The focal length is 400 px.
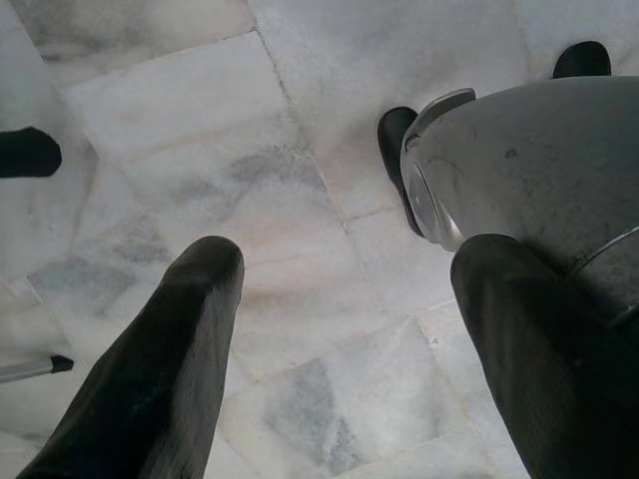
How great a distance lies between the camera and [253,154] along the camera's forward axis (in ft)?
1.875

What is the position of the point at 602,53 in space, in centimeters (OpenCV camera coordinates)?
(36.1, -24.6, 51.3)

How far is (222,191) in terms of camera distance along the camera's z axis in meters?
0.590

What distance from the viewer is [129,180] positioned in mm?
582

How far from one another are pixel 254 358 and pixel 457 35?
569 mm

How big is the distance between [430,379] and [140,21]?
68.6cm

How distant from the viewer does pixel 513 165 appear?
0.117 metres

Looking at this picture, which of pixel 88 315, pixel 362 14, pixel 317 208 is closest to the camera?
pixel 362 14

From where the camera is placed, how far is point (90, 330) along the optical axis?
2.221ft

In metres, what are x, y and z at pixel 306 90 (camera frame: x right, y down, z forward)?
(-0.022, -0.208, 0.542)

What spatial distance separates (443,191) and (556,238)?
3.52 inches

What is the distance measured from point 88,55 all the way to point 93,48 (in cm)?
1.2

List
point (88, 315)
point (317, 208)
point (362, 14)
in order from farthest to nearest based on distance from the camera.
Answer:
point (88, 315), point (317, 208), point (362, 14)

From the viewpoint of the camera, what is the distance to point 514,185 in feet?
0.366

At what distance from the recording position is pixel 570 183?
0.312ft

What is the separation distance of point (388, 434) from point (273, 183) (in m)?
0.486

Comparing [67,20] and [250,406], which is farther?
[250,406]

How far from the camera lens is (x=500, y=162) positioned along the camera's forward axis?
123mm

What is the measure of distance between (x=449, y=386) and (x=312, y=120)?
488 mm

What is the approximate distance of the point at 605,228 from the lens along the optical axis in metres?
0.080

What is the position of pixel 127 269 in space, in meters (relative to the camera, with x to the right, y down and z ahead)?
(-0.310, 0.042, 0.633)

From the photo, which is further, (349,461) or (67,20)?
(349,461)

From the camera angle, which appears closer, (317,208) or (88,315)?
(317,208)
